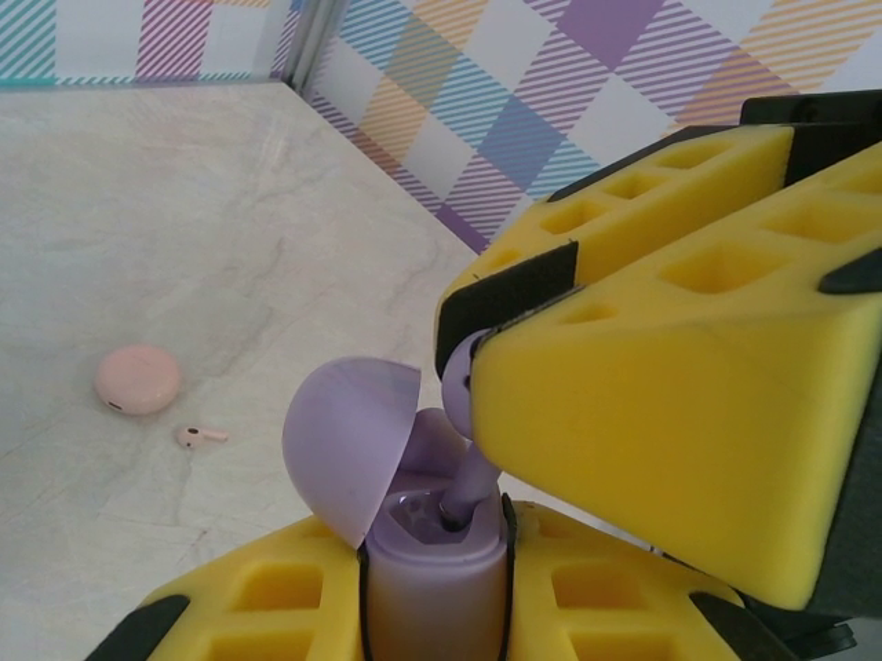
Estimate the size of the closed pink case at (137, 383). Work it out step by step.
Actual size ≈ 4.8 cm
Opposite edges: (137, 344), (137, 415)
Size in the image = 415 - 344 = 71 px
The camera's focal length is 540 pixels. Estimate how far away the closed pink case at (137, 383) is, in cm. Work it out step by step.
Distance = focal length · actual size / size in the image = 540 · 4.8 / 71 = 36.5 cm
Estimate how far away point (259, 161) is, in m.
0.602
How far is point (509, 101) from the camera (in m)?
0.687
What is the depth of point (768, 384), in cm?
4.7
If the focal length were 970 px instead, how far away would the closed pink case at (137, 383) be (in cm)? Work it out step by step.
Distance = focal length · actual size / size in the image = 970 · 4.8 / 71 = 65.6 cm
